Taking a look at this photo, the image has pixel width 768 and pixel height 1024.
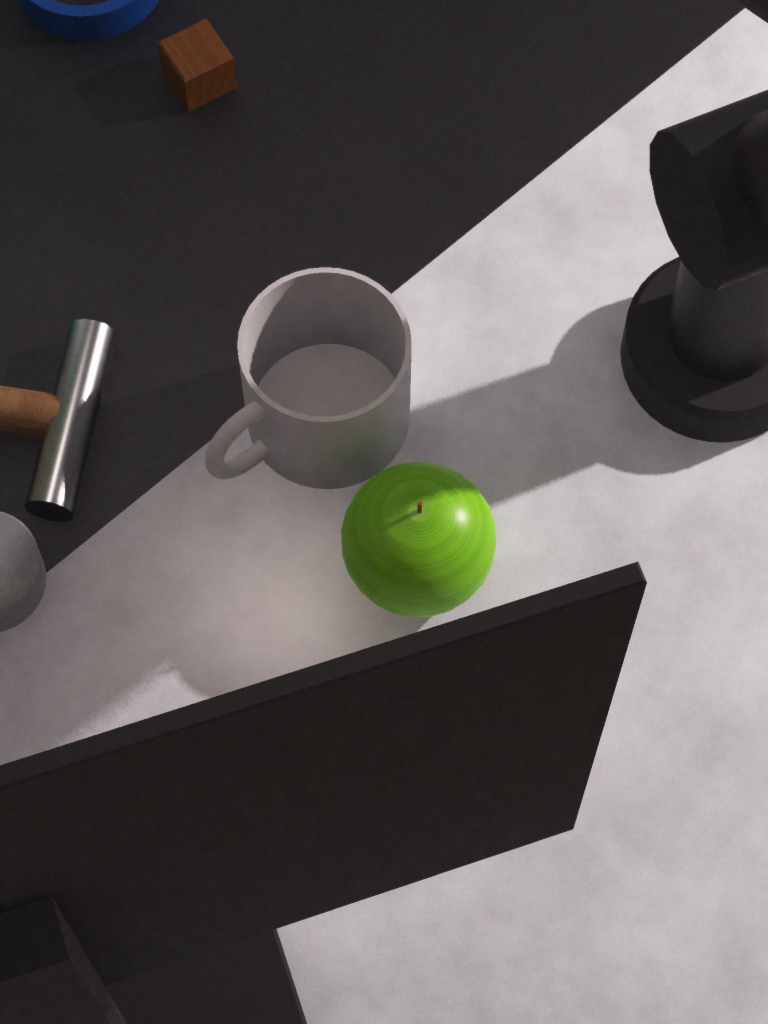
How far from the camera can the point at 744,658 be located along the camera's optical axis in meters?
1.151

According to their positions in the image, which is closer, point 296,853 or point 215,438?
point 296,853

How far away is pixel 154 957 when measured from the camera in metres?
0.962

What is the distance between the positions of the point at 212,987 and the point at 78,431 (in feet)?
1.001

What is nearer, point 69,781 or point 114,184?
point 69,781

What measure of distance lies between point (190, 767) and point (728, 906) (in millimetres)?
445

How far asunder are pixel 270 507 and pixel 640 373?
212 mm

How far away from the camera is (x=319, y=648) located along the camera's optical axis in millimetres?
1153

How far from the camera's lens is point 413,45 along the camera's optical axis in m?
1.303

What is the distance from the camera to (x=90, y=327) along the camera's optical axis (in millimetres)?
1198

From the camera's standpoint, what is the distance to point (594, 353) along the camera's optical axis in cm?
122.2

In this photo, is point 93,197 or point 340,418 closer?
point 340,418

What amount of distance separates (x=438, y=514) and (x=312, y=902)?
226 millimetres

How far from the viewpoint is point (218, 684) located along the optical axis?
1.145 meters

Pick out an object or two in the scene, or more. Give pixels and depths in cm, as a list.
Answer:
- mug [322, 371]: 121.3 cm

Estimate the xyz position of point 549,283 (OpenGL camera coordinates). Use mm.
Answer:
(94, 129, -1240)

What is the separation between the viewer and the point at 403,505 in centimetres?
110.5

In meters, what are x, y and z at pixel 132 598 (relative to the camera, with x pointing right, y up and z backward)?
(-0.134, -0.046, -1.164)
